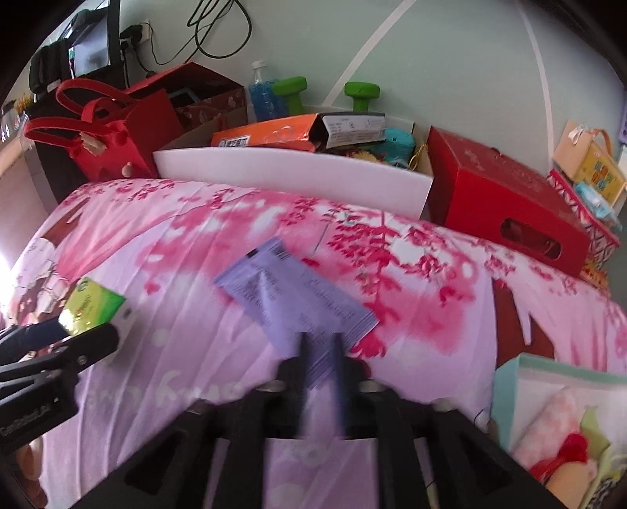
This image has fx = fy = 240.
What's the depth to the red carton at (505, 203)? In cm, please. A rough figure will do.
25 cm

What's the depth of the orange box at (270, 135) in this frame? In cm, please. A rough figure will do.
25 cm

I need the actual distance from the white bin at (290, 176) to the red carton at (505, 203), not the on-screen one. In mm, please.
292 mm

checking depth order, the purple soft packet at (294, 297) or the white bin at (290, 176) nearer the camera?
The purple soft packet

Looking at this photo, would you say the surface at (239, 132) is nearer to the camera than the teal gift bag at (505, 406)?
No

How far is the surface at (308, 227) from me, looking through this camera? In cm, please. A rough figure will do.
21 cm

